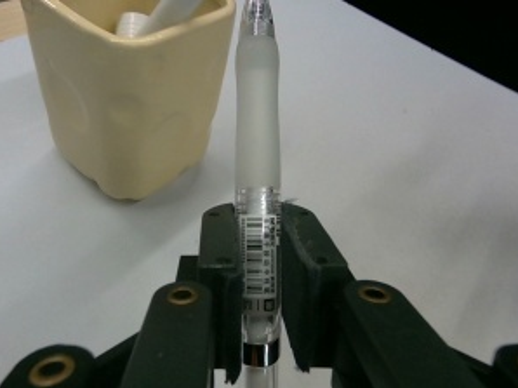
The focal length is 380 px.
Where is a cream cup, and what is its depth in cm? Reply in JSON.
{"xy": [129, 96], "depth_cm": 16.9}
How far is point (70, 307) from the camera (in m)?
0.195
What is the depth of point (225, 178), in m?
0.271
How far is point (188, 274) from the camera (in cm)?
8.8
